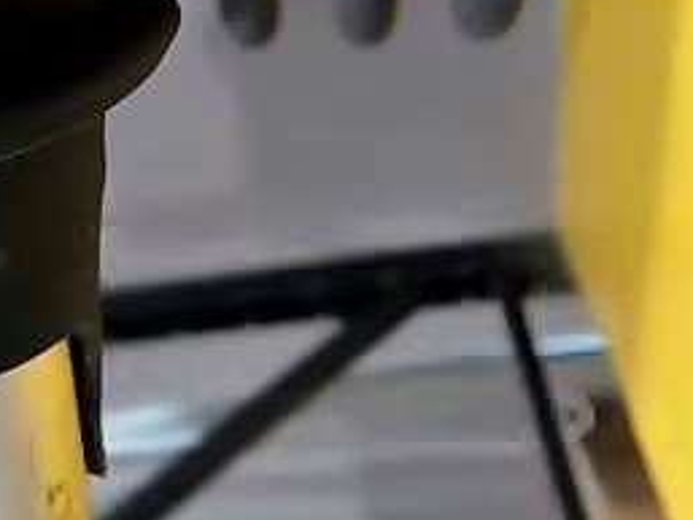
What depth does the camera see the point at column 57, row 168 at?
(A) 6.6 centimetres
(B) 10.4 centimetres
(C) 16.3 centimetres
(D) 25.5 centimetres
A
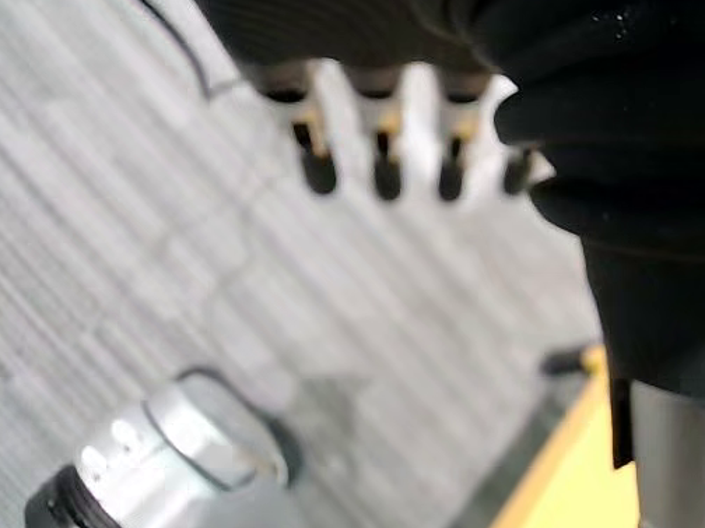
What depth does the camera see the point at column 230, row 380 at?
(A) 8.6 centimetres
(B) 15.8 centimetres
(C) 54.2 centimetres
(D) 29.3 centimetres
C
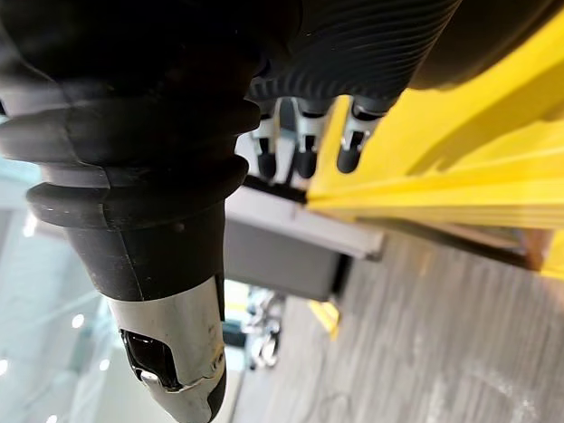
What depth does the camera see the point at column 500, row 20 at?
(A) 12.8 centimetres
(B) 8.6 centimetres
A
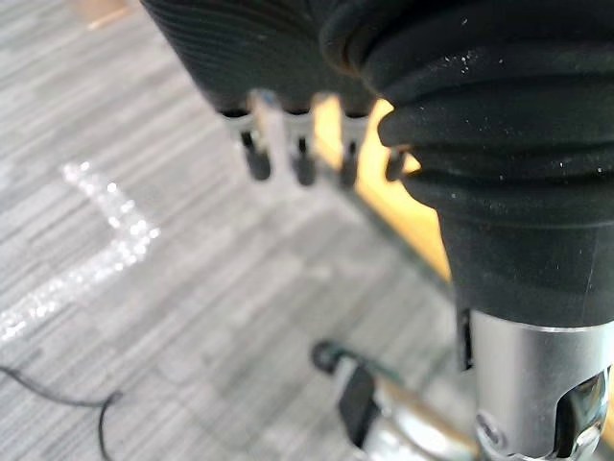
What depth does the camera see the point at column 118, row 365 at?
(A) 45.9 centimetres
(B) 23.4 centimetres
A
